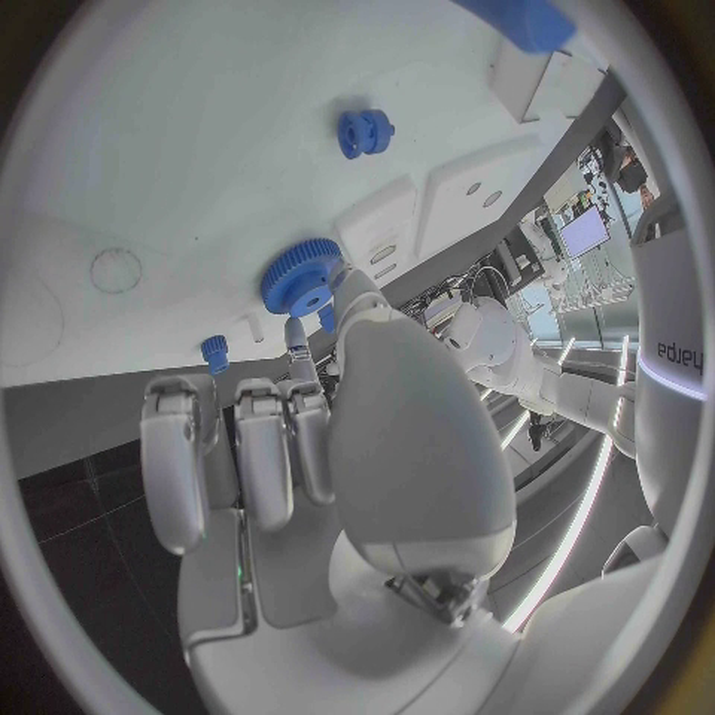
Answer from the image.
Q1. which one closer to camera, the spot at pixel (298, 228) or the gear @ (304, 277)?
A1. The spot at pixel (298, 228) is closer.

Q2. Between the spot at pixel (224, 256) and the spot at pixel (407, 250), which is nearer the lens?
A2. The spot at pixel (224, 256) is nearer.

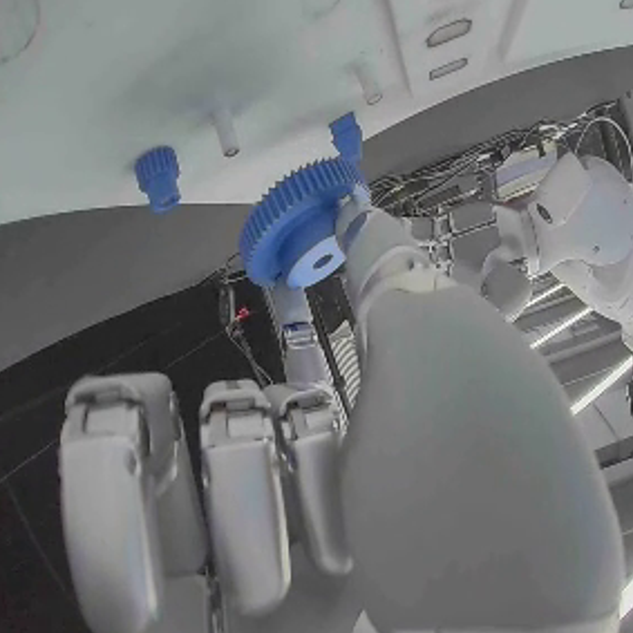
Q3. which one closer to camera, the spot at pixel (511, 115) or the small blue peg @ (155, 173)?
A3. The small blue peg @ (155, 173) is closer.

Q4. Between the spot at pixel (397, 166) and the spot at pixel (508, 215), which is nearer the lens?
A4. The spot at pixel (508, 215) is nearer.

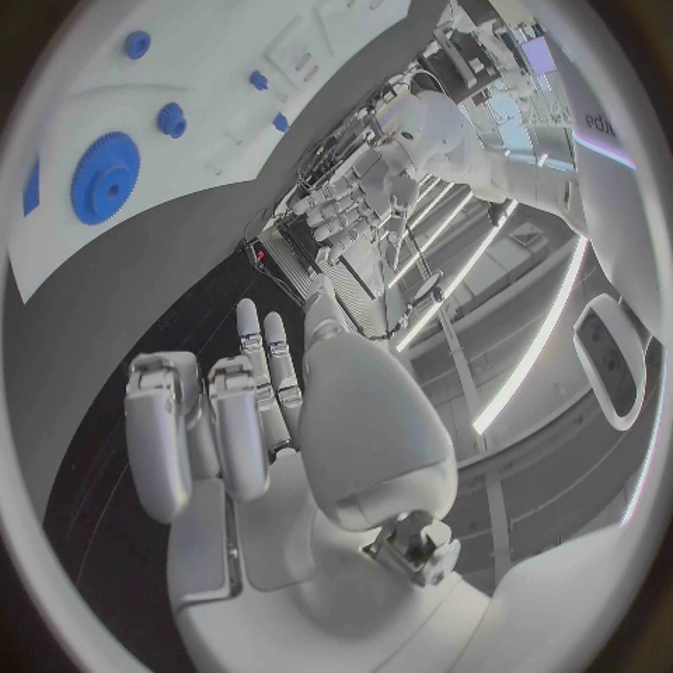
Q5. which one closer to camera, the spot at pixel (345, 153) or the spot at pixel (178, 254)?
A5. The spot at pixel (178, 254) is closer.

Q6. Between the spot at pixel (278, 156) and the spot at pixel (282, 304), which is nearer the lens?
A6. The spot at pixel (278, 156) is nearer.

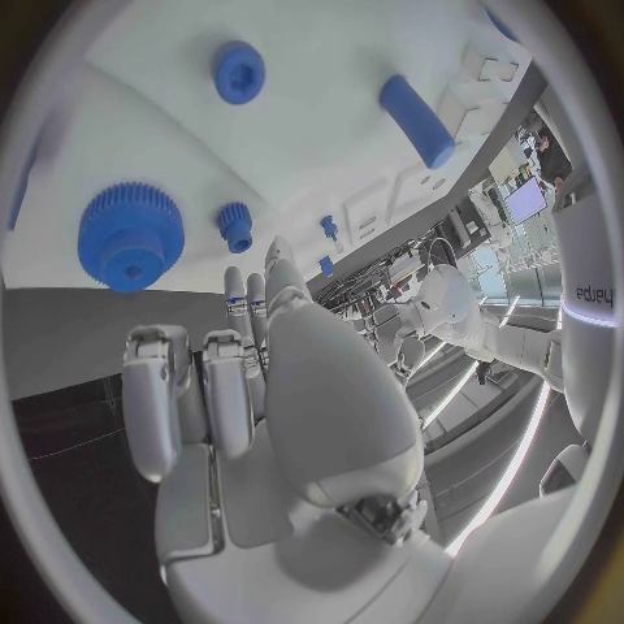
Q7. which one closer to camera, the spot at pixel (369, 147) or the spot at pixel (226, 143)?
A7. The spot at pixel (226, 143) is closer.

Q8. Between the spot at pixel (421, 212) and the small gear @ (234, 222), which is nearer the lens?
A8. The small gear @ (234, 222) is nearer.

